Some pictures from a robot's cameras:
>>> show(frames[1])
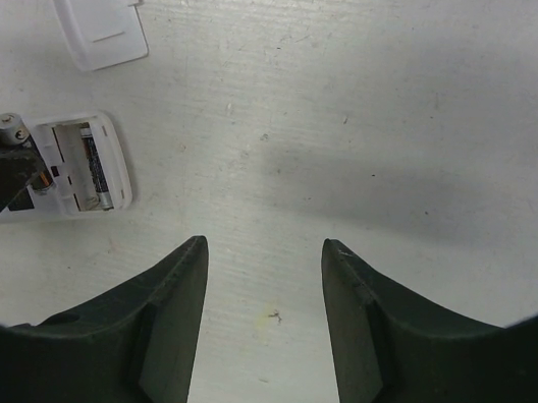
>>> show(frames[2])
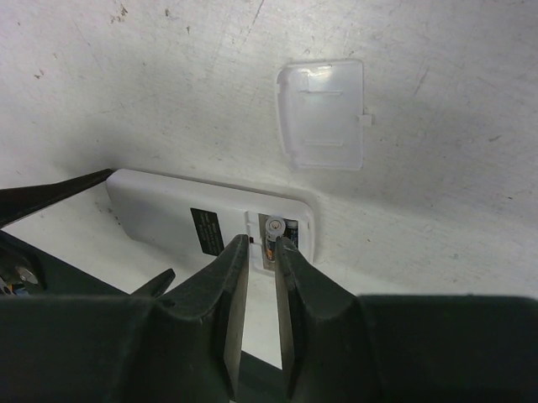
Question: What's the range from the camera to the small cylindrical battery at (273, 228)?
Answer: 17.7 cm

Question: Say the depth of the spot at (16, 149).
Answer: 25.0 cm

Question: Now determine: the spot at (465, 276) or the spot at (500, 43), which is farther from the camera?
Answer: the spot at (465, 276)

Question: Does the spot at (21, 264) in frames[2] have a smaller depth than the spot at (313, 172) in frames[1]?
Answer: no

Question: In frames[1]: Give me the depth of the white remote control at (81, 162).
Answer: 20.0 cm

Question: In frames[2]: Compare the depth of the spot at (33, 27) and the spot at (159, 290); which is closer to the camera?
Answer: the spot at (33, 27)

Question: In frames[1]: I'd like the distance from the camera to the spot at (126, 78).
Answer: 19.4 cm

